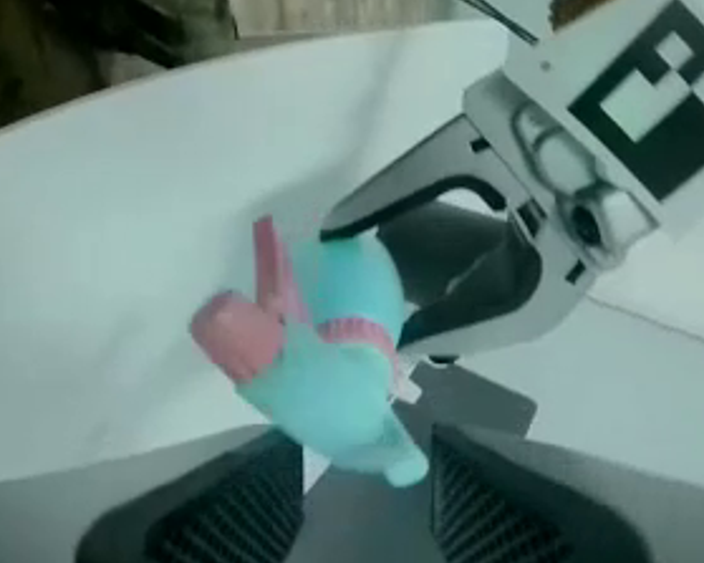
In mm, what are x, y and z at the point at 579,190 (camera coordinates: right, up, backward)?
(97, 37, -145)

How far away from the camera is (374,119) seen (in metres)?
0.326

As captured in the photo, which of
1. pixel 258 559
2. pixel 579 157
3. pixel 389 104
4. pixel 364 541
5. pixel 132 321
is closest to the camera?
pixel 258 559

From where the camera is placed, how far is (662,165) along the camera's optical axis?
0.381 feet

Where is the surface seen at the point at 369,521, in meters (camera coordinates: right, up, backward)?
(0.024, -0.352, -0.518)

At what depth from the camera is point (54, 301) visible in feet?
0.603

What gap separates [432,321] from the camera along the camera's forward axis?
20.7 cm

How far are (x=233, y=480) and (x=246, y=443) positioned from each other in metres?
0.017

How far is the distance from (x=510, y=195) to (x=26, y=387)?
0.283 m

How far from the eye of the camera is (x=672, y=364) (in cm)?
72.3

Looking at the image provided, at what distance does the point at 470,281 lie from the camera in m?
0.212

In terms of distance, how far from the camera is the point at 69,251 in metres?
0.180

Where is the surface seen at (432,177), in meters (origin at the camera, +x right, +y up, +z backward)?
(0.038, 0.048, -0.172)

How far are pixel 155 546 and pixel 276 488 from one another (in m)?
0.051

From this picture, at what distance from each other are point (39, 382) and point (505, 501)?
0.247m

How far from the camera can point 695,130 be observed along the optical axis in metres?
0.100

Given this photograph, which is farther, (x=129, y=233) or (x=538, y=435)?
(x=538, y=435)

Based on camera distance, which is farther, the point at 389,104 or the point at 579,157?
the point at 389,104

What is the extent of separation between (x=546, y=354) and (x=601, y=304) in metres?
0.248

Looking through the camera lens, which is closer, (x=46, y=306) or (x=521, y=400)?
(x=46, y=306)

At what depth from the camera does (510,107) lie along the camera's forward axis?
0.149 metres

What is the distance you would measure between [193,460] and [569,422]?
762 mm

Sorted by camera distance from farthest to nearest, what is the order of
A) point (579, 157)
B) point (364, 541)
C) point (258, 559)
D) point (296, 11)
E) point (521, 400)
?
point (296, 11) → point (521, 400) → point (364, 541) → point (579, 157) → point (258, 559)
